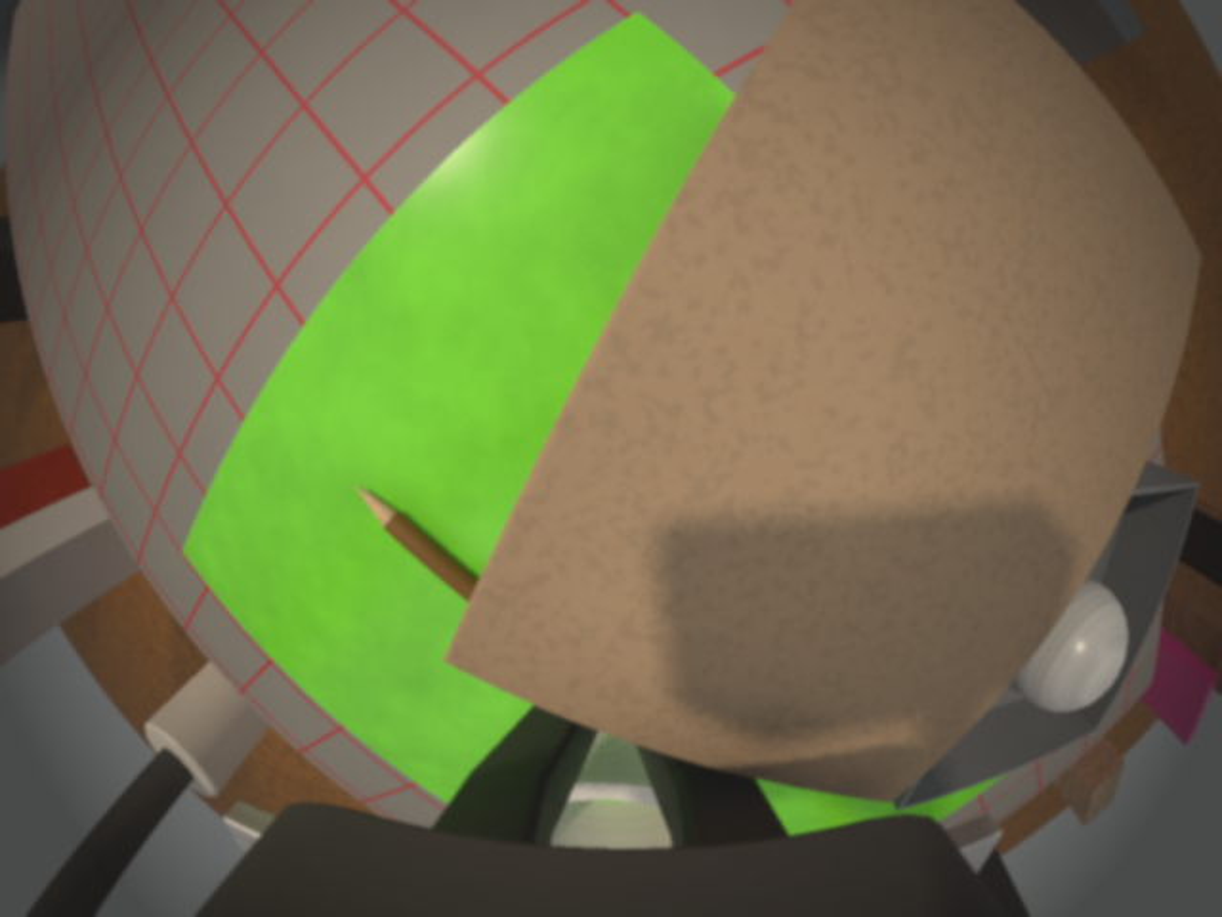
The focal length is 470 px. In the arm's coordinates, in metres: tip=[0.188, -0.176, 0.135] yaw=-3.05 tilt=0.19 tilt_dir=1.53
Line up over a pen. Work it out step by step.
Pen: pixel (422, 547)
Where the gripper would land: (621, 594)
Gap right in the image ≈ -0.070 m
Gap up in the image ≈ 0.021 m
Image right, in the arm's axes = (cos(yaw), sin(yaw)) = (cos(-3.05), sin(-3.05)) = (-0.996, -0.091)
Image up, in the arm's axes = (-sin(yaw), cos(yaw)) = (0.091, -0.996)
Move = gap right × image right + gap up × image up = -0.070 × (-0.996, -0.091) + 0.021 × (0.091, -0.996) = (0.072, -0.015) m
New position = tip + move = (0.188, -0.176) + (0.072, -0.015) = (0.260, -0.191) m
Length of the move = √(0.072² + (-0.015)²) = 0.074 m
Already lined up (within 0.02 m)? 0.074 ≥ 0.02, so no
